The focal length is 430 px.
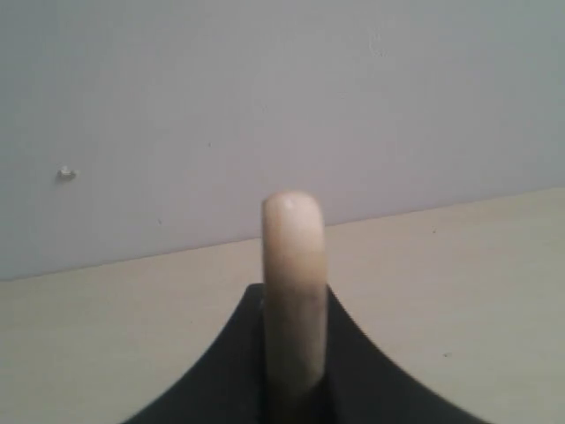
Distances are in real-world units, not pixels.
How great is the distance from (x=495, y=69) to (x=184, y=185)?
1.093 ft

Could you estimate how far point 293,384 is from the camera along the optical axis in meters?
0.079

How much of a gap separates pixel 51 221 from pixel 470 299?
466mm

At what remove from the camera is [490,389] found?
26.5cm

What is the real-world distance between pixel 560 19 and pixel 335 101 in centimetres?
20.5

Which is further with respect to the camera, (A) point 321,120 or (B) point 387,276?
(A) point 321,120

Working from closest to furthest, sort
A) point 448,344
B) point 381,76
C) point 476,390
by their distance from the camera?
point 476,390, point 448,344, point 381,76

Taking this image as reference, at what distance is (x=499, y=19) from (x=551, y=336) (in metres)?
0.265

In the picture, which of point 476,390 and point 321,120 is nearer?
point 476,390

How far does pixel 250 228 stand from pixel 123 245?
0.161 m

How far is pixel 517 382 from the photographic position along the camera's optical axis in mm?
265

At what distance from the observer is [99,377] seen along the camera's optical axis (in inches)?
14.32

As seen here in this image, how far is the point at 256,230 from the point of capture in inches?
19.86

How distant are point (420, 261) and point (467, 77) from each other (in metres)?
0.177

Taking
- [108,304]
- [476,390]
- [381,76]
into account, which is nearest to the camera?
[476,390]

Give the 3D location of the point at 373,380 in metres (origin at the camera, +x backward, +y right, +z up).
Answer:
(-0.072, 0.015, -0.030)

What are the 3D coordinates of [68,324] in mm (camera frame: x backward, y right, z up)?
(-448, -217, -132)

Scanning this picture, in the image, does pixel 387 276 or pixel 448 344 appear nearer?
pixel 448 344

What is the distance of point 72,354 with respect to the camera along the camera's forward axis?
15.79 inches

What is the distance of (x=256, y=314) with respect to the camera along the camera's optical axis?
97mm

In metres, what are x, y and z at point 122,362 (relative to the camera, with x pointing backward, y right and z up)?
(-0.373, -0.135, -0.142)

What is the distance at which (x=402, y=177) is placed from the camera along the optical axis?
1.503 ft

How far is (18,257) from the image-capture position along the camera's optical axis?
559 millimetres
